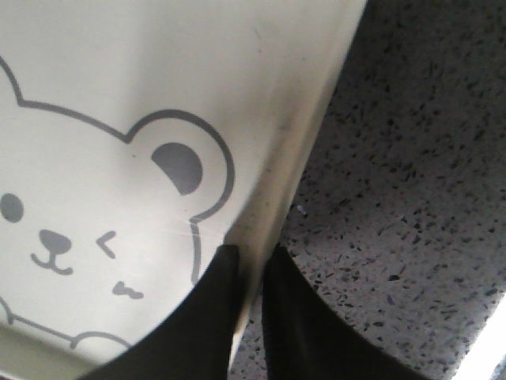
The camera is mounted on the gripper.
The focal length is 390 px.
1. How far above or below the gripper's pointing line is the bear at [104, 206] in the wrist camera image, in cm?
up: 1.4 cm
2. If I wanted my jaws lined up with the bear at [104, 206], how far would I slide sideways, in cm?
left: 4.9 cm
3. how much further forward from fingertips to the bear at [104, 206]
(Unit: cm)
1.9 cm
